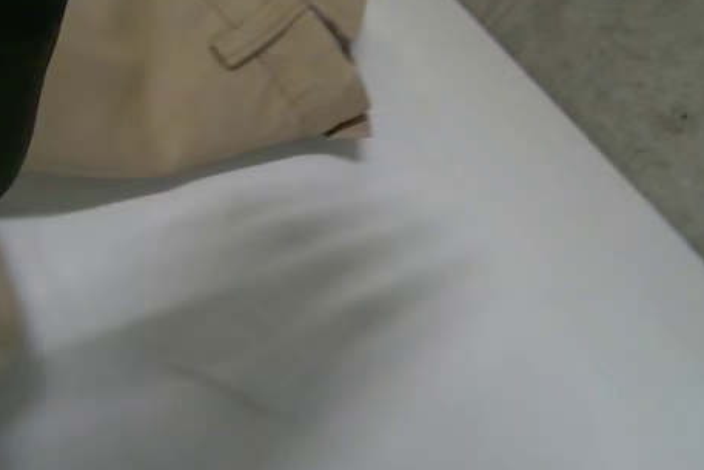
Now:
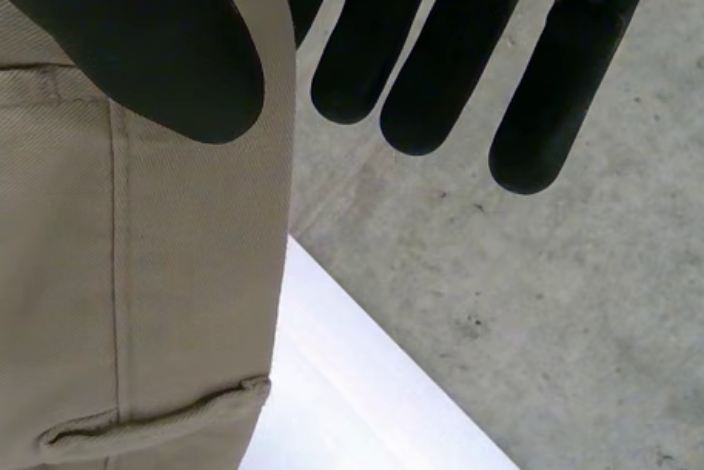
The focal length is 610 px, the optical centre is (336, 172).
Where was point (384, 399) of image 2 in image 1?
[567, 180]
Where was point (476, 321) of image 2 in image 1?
[682, 115]
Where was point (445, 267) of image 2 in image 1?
[652, 55]
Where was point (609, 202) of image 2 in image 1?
out of view
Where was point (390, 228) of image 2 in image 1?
[591, 14]
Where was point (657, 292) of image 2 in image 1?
out of view
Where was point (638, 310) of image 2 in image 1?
out of view
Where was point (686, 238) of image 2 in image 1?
out of view
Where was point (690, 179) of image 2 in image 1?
out of view
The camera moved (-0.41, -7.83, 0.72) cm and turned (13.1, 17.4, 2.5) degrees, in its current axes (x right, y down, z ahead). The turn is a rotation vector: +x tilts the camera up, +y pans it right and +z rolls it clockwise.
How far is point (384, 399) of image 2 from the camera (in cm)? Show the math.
Match in image 1: (567, 180)
Lens distortion: small
Without the rotation = (567, 180) rotated by (-13.1, -17.4, -2.5) degrees = (377, 312)
Shift in y = 312 - 399 = -87 px
Pixels from centre = 312 - 172 = 140 px
Depth = (focal length * move down - pixels from centre * move ahead) / shift = (610 * (-7.83) - 140 * 0.72) / (-87) = (-4776.3 - 100.8) / (-87) = -4877.1 / (-87) = 56.1 cm
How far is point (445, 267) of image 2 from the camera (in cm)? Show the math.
Match in image 1: (652, 55)
Lens distortion: small
Without the rotation = (652, 55) rotated by (-13.1, -17.4, -2.5) degrees = (438, 193)
Shift in y = 193 - 267 = -74 px
Pixels from centre = 193 - 172 = 21 px
Depth = (focal length * move down - pixels from centre * move ahead) / shift = (610 * (-7.83) - 21 * 0.72) / (-74) = (-4776.3 - 15.12) / (-74) = -4791.42 / (-74) = 64.7 cm
